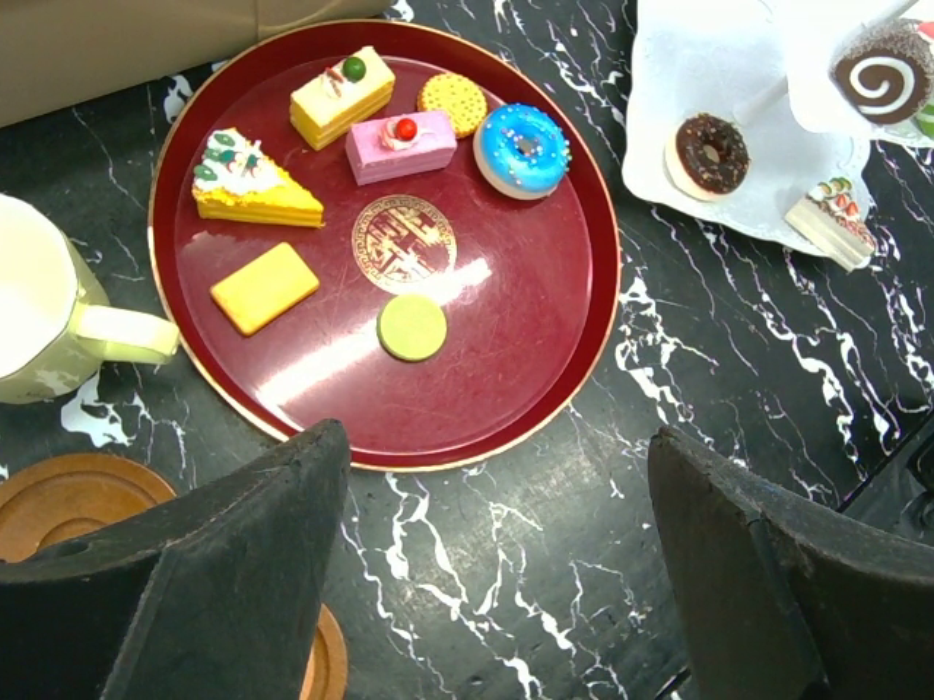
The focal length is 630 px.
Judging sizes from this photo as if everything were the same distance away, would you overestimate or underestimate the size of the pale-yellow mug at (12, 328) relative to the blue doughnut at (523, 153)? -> overestimate
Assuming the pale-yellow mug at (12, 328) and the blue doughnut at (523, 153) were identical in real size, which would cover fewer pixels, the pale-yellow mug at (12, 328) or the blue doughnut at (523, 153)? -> the blue doughnut
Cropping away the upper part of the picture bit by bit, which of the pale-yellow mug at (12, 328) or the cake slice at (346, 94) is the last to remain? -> the pale-yellow mug
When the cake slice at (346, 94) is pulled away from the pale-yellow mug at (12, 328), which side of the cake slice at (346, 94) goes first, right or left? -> right
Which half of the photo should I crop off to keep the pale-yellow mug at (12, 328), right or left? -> right
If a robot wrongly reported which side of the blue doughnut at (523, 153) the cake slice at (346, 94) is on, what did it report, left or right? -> right
